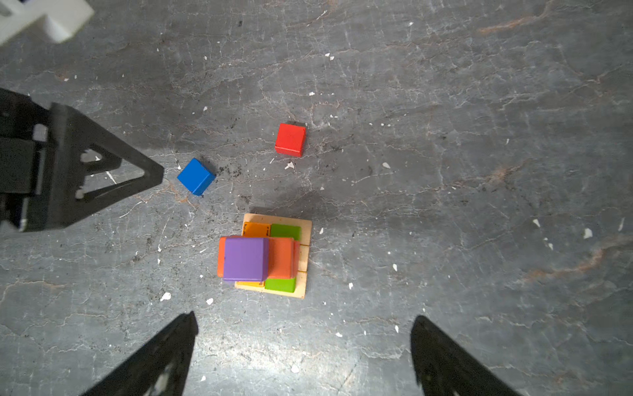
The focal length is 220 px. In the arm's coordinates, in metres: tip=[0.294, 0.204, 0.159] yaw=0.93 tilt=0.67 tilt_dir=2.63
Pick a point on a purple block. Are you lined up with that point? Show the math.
Purple block: pixel (245, 250)
Spot straight below the gripper: (314, 276)
Offset right in the image ≈ -0.047 m
Offset up in the image ≈ 0.028 m
Image right, in the arm's axes = (cos(yaw), sin(yaw)) = (cos(0.93), sin(0.93)) = (0.598, 0.802)
Image up, in the arm's axes = (-sin(yaw), cos(yaw)) = (-0.802, 0.598)
Move = offset right × image right + offset up × image up = -0.047 × (0.598, 0.802) + 0.028 × (-0.802, 0.598) = (-0.051, -0.021) m
New position = tip + move = (0.294, 0.204) + (-0.051, -0.021) = (0.243, 0.183) m
Distance to move = √((-0.051)² + (-0.021)²) = 0.055 m
Lined up (within 0.02 m)? 0.055 ≥ 0.02, so no
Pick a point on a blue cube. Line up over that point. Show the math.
Blue cube: pixel (196, 178)
Spot straight below the gripper: (314, 276)
Offset right in the image ≈ -0.132 m
Offset up in the image ≈ 0.102 m
Image right, in the arm's axes = (cos(yaw), sin(yaw)) = (cos(0.93), sin(0.93)) = (0.598, 0.802)
Image up, in the arm's axes = (-sin(yaw), cos(yaw)) = (-0.802, 0.598)
Move = offset right × image right + offset up × image up = -0.132 × (0.598, 0.802) + 0.102 × (-0.802, 0.598) = (-0.161, -0.045) m
New position = tip + move = (0.294, 0.204) + (-0.161, -0.045) = (0.133, 0.159) m
Distance to move = √((-0.161)² + (-0.045)²) = 0.167 m
Already lined up (within 0.02 m)? 0.167 ≥ 0.02, so no
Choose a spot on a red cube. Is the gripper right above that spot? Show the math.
Red cube: pixel (291, 136)
Spot straight below the gripper: (314, 276)
Offset right in the image ≈ -0.024 m
Offset up in the image ≈ 0.144 m
Image right, in the arm's axes = (cos(yaw), sin(yaw)) = (cos(0.93), sin(0.93)) = (0.598, 0.802)
Image up, in the arm's axes = (-sin(yaw), cos(yaw)) = (-0.802, 0.598)
Move = offset right × image right + offset up × image up = -0.024 × (0.598, 0.802) + 0.144 × (-0.802, 0.598) = (-0.130, 0.067) m
New position = tip + move = (0.294, 0.204) + (-0.130, 0.067) = (0.164, 0.271) m
Distance to move = √((-0.130)² + 0.067²) = 0.146 m
Lined up (within 0.02 m)? 0.146 ≥ 0.02, so no
